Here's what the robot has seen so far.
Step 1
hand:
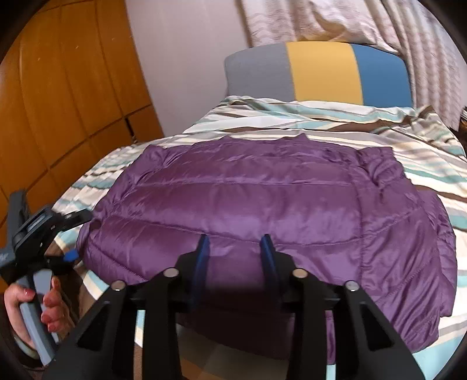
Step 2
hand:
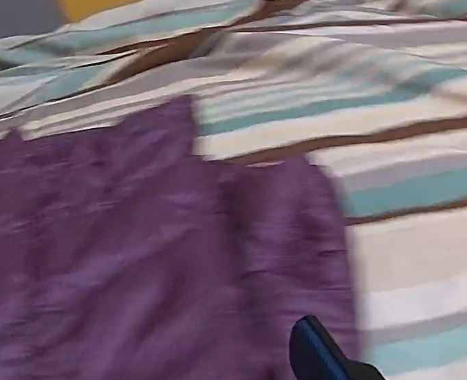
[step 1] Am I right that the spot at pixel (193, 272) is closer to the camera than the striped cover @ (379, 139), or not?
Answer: yep
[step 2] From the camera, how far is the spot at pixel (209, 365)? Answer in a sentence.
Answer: The scene depth at the spot at pixel (209, 365) is 14.2 centimetres.
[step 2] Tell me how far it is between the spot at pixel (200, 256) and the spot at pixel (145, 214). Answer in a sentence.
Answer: The distance from the spot at pixel (200, 256) to the spot at pixel (145, 214) is 4.0 centimetres.
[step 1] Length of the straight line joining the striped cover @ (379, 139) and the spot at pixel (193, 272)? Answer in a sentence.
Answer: Measured point to point, the striped cover @ (379, 139) and the spot at pixel (193, 272) are 44.7 centimetres apart.
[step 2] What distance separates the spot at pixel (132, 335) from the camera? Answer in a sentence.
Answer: Looking through the camera, the spot at pixel (132, 335) is about 15.1 centimetres away.
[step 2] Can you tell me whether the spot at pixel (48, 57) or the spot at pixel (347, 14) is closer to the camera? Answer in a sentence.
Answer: Comparing how far the spot at pixel (48, 57) and the spot at pixel (347, 14) are from the camera, the nearer is the spot at pixel (347, 14).
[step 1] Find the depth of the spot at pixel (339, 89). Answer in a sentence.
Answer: In camera coordinates, the spot at pixel (339, 89) has a depth of 68.9 centimetres.
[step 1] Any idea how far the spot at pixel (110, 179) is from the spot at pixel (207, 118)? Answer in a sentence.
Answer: The spot at pixel (110, 179) and the spot at pixel (207, 118) are 48.6 centimetres apart.
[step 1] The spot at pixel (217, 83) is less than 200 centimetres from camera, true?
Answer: yep
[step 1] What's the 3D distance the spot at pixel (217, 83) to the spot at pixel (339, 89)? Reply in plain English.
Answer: Straight-line distance, the spot at pixel (217, 83) to the spot at pixel (339, 89): 90.4 centimetres.
